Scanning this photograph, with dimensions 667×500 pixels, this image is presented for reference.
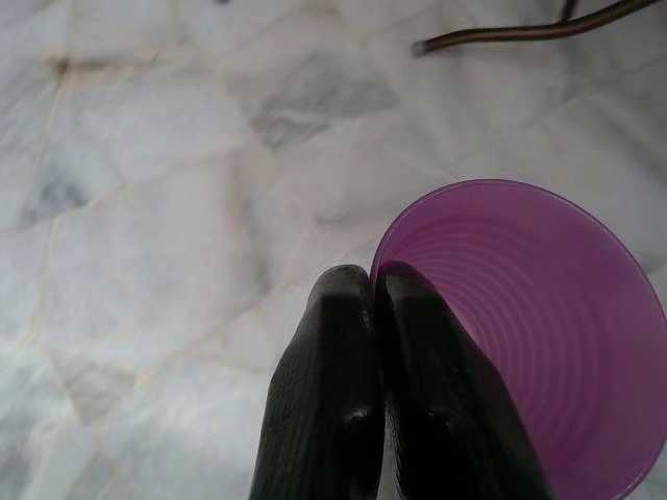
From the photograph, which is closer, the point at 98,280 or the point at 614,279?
the point at 614,279

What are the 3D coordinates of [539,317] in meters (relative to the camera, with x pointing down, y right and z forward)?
(0.021, 0.060, 0.127)

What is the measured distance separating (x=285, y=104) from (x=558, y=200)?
73.2 cm

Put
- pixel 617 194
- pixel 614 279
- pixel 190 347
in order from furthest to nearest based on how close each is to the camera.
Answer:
pixel 617 194, pixel 190 347, pixel 614 279

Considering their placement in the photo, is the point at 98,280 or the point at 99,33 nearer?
the point at 98,280

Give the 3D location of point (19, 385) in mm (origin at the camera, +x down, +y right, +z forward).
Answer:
(211, -488, 647)

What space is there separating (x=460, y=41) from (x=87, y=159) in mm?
692

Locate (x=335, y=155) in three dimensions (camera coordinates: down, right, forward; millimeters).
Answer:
(-167, -6, 772)

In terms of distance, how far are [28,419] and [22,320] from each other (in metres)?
0.151

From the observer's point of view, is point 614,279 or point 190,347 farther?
point 190,347

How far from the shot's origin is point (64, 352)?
0.662m

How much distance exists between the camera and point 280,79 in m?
0.796

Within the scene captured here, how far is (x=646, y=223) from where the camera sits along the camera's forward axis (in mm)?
775

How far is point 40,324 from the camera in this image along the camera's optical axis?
66.8 cm

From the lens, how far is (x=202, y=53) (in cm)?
80.2

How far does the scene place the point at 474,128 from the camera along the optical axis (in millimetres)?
790

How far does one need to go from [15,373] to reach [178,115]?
0.500 metres

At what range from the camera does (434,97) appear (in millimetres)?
798

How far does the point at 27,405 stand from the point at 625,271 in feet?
2.613

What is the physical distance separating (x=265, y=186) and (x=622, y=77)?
0.715 meters

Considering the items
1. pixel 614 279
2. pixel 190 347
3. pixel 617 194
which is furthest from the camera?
pixel 617 194

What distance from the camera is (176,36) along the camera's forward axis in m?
0.806

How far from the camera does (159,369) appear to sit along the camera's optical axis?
2.181ft
